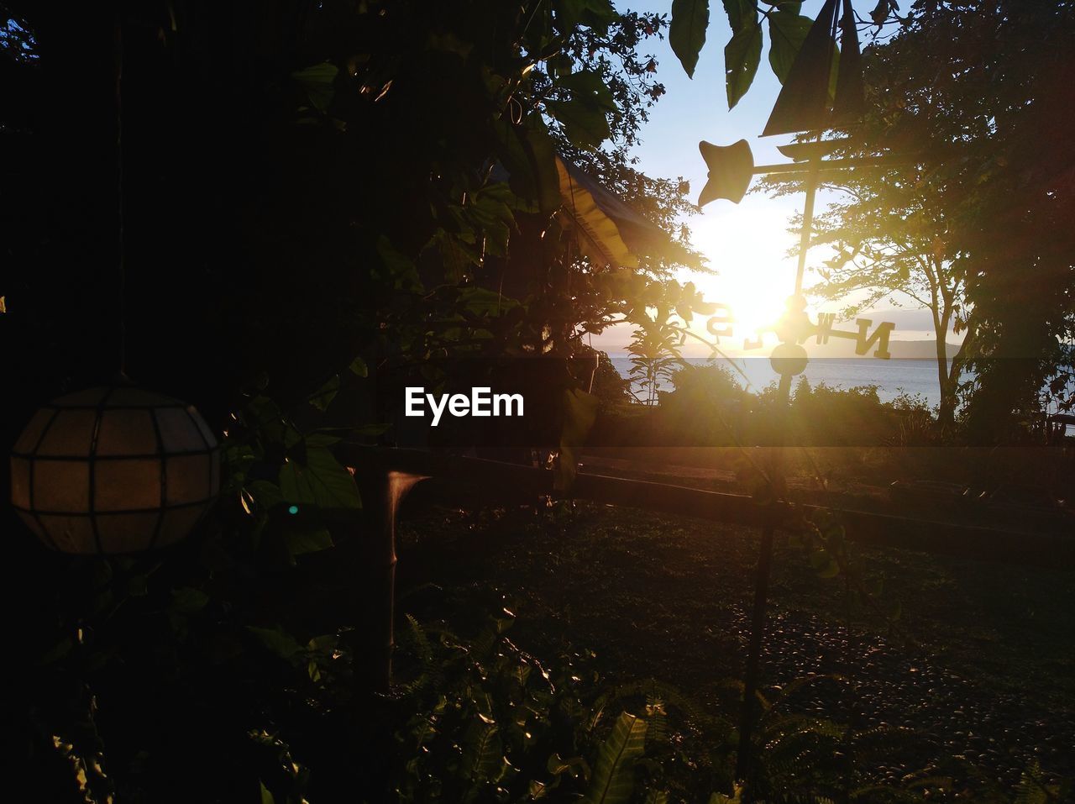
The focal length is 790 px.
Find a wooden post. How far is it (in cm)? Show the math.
Location: (376, 577)
Edge pixels: (364, 696), (383, 470)
Size in the image = √((383 − 364)² + (696 − 470)²) = 227 px
Real size ≈ 53.4 cm
Depth = focal length × real size ÷ size in the image = 790 × 53.4 ÷ 227 = 185.8 cm
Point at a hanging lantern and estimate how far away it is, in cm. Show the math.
Location: (114, 470)
Edge pixels: (13, 480), (219, 461)
Size in the image = √((219 − 13)² + (480 − 461)²) = 207 px
Real size ≈ 25.3 cm
Depth = focal length × real size ÷ size in the image = 790 × 25.3 ÷ 207 = 96.6 cm
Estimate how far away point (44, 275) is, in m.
1.20
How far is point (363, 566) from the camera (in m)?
1.86
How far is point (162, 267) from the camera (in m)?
1.20
